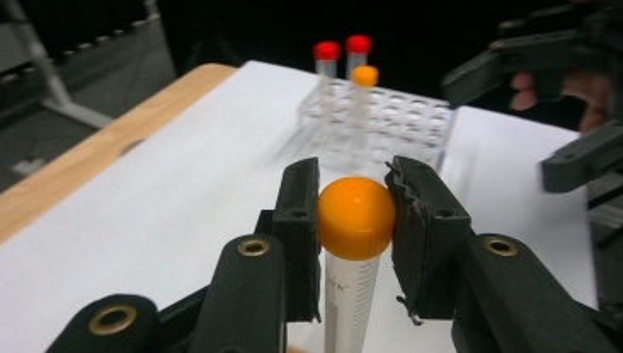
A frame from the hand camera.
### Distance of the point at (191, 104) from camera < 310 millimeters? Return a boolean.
False

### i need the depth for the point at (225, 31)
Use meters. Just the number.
1.446

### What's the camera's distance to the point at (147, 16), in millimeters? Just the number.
2426

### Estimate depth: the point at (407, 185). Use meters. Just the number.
0.087

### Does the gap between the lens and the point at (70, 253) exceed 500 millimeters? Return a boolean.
False

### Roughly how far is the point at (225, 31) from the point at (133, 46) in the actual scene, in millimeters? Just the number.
1043

